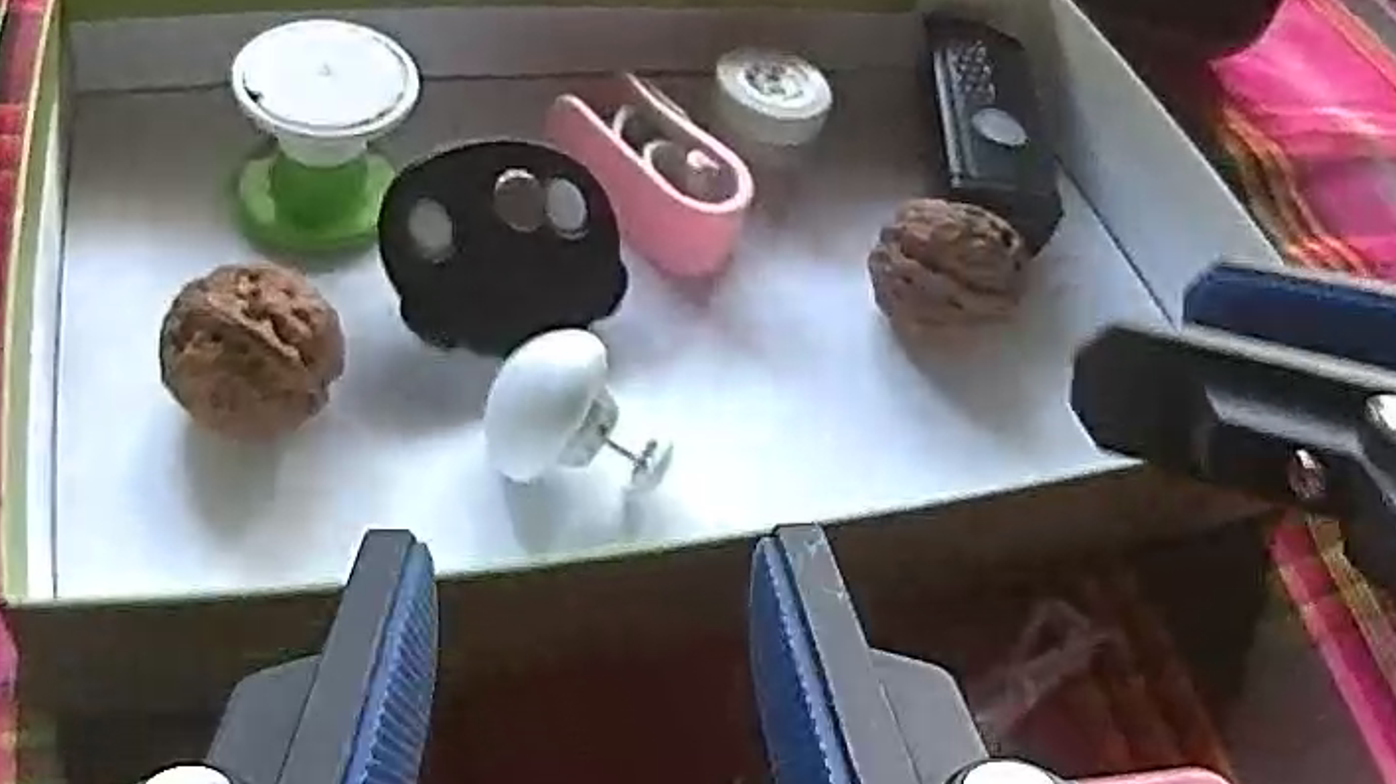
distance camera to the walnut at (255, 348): 0.181 m
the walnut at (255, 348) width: 0.030 m
